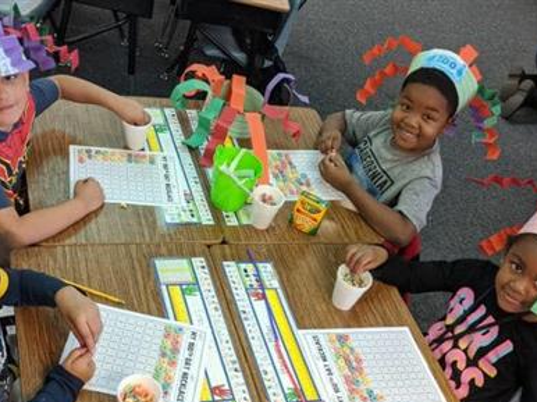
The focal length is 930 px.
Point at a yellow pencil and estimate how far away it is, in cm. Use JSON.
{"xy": [93, 291], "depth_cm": 180.7}
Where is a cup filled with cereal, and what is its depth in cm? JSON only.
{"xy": [138, 401], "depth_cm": 161.4}
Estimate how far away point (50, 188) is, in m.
1.994
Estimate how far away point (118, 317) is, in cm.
178.1
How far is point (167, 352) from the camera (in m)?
1.745
